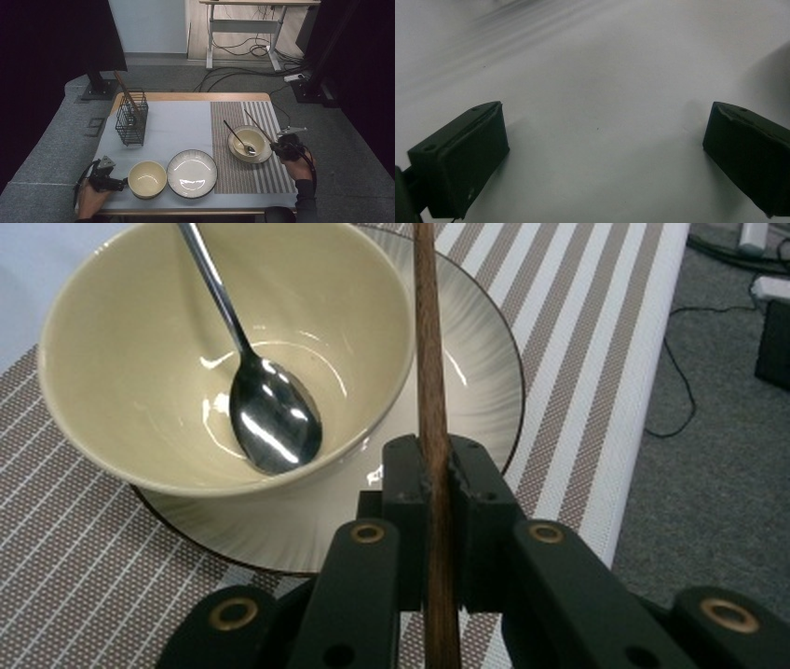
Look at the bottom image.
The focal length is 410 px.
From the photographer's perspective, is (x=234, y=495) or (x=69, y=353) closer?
(x=234, y=495)

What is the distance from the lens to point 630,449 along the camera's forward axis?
0.213 metres

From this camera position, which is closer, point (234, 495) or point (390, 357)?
point (234, 495)

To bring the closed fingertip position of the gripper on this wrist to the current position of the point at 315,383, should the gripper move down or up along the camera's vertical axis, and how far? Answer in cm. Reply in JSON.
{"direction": "up", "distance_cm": 3.6}

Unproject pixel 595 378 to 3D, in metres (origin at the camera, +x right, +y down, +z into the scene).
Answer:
(0.114, -0.038, 0.228)

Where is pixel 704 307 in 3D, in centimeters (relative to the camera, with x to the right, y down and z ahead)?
(89.3, -39.4, 115.1)

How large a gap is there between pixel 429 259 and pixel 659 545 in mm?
950

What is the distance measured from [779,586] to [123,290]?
3.964 feet

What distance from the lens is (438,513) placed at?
0.297ft

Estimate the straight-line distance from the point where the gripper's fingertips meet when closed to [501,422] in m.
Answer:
0.083

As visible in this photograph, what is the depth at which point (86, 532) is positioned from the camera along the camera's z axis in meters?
0.174

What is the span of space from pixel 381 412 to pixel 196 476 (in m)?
0.091

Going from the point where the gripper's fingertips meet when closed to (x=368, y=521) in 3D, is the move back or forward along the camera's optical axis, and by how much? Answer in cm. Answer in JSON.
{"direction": "back", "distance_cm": 3.8}

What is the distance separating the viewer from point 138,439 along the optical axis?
14.6 cm

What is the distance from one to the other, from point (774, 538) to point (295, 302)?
1.167 meters

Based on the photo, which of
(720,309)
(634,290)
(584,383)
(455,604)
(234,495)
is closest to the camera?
(455,604)

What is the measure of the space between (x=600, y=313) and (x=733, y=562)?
92.4cm

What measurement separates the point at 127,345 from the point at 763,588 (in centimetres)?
116.9

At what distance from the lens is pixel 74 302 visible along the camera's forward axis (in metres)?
0.137

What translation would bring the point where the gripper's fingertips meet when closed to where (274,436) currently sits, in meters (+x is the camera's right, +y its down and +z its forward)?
(-0.056, -0.010, 0.047)

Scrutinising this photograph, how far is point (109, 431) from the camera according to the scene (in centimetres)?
13.3

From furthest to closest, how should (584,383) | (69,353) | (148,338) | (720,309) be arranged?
(720,309) > (584,383) > (148,338) > (69,353)

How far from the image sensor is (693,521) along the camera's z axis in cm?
89.3

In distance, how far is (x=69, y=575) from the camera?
0.547 feet

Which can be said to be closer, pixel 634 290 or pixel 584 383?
pixel 584 383

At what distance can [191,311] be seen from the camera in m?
0.179

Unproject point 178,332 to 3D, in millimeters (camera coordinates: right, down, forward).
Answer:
(-95, -50, 177)
